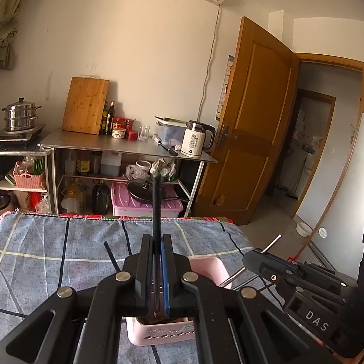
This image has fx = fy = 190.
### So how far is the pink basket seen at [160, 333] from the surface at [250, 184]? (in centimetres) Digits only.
173.7

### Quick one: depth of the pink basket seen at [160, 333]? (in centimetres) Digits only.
21.6

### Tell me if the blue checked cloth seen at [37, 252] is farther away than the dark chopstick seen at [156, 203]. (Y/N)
Y

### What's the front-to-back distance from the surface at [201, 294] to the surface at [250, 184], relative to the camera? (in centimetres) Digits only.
172.1

